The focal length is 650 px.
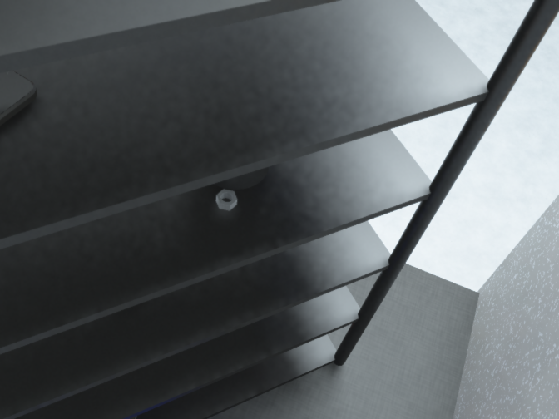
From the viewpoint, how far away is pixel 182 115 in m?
0.452

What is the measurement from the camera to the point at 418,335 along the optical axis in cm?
99.5

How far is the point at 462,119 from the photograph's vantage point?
2228 millimetres

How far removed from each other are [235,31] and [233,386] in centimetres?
53.7

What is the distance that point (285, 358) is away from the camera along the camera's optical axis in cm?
92.6

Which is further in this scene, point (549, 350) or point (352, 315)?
point (352, 315)

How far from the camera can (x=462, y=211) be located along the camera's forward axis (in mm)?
1986

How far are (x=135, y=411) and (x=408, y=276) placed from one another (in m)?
0.511

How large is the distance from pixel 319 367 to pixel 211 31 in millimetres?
567

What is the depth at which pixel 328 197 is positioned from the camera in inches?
23.64

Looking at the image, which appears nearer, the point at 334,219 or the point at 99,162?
the point at 99,162

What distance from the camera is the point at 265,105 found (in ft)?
1.545

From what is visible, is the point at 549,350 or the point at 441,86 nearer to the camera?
the point at 441,86

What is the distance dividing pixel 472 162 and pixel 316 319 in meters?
1.443

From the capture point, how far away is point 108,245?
0.533 meters

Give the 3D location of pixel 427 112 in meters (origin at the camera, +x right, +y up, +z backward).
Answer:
(0.112, 0.073, -0.498)

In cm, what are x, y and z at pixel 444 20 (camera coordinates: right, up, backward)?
(63.5, 72.9, -254.3)
